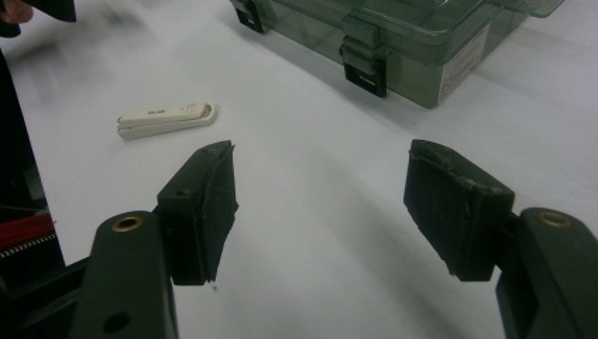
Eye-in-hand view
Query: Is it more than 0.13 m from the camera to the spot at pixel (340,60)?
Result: Yep
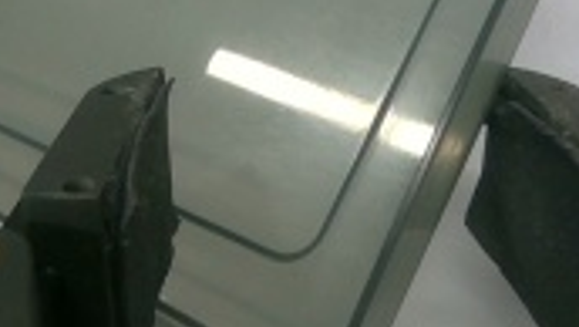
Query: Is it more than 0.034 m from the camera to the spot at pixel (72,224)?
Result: Yep
